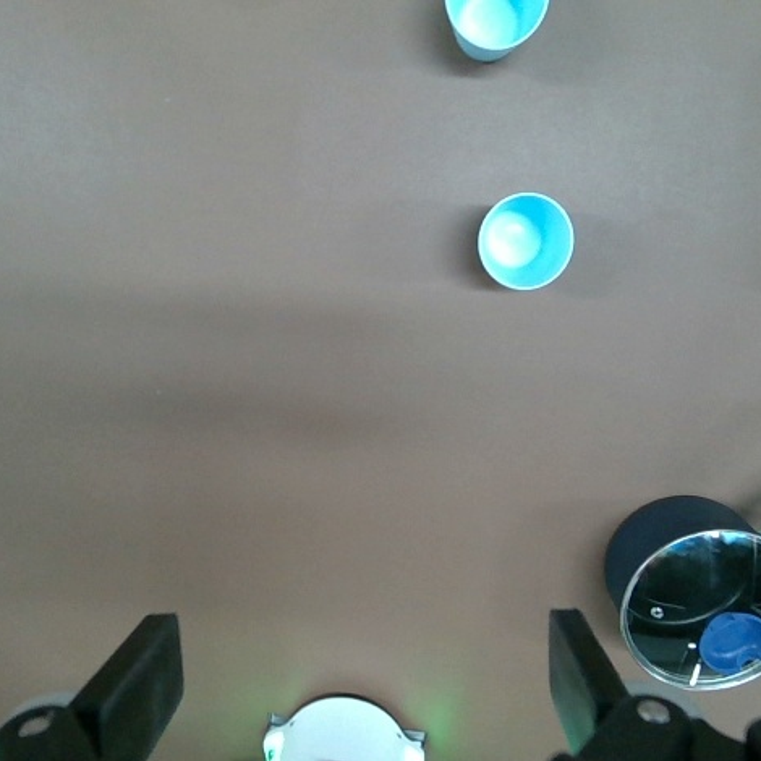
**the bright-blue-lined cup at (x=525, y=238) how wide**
3.3 inches

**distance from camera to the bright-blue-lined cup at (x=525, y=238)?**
22.7 inches

